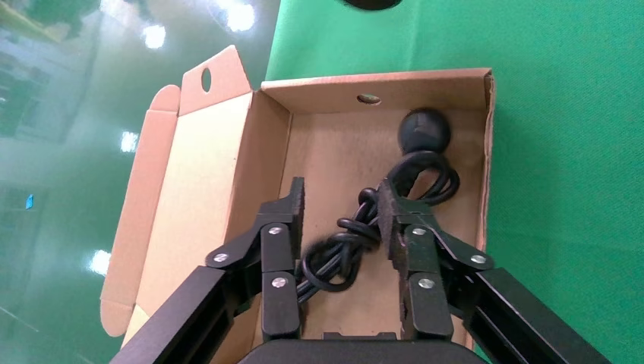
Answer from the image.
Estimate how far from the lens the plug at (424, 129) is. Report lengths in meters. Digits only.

0.239

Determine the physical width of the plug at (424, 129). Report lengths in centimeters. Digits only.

3.8

